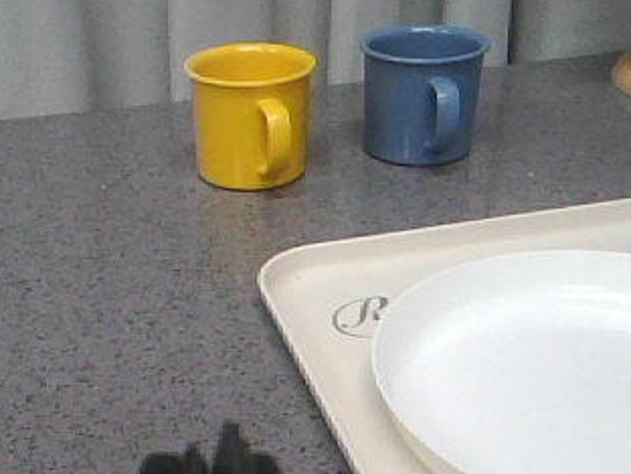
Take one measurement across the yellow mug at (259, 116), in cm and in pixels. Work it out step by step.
Physical size ≈ 6.9 cm
Edges: (193, 116), (310, 116)
Apparent size = 310 − 193 = 117 px
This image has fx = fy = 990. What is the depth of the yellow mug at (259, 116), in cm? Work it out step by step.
Depth = focal length × physical size / apparent size = 990 × 6.9 / 117 = 58.4 cm
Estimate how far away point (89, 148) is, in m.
0.662
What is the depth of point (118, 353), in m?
0.438
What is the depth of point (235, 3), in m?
0.724
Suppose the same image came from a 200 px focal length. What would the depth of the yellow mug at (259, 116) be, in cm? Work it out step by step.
Depth = focal length × physical size / apparent size = 200 × 6.9 / 117 = 11.8 cm
